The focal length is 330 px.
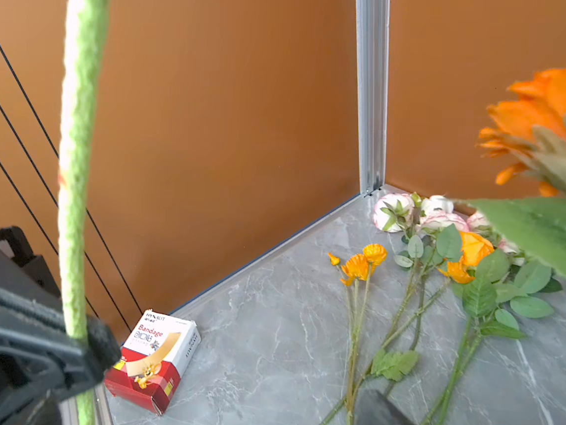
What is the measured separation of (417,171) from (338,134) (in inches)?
7.28

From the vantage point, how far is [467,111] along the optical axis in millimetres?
679

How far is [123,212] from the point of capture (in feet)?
1.76

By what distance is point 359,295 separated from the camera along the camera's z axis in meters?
0.62

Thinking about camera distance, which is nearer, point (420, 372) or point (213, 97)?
point (420, 372)

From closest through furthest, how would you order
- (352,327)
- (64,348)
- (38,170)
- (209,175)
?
(64,348)
(38,170)
(352,327)
(209,175)

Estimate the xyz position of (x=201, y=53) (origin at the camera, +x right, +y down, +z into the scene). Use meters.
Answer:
(-0.136, -0.244, 0.535)

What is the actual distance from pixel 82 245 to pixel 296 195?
27.71 inches

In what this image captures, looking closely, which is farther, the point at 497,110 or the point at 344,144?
the point at 344,144

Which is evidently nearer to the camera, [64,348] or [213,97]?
[64,348]

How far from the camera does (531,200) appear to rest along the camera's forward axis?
0.519 feet

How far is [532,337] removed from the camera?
1.757 ft

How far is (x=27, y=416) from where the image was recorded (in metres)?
0.07

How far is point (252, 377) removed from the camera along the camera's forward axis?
1.682 ft

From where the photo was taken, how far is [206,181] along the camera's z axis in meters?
0.62

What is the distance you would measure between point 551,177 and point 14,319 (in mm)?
195

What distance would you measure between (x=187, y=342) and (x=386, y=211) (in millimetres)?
441

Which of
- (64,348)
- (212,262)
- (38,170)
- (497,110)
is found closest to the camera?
(64,348)

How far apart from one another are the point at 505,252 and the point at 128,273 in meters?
0.63

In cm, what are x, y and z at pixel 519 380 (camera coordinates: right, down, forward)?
(28.3, 19.6, 49.1)

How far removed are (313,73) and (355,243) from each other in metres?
0.33

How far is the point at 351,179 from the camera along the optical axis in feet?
2.87

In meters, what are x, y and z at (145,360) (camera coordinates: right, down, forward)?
(-0.220, 0.222, 0.498)
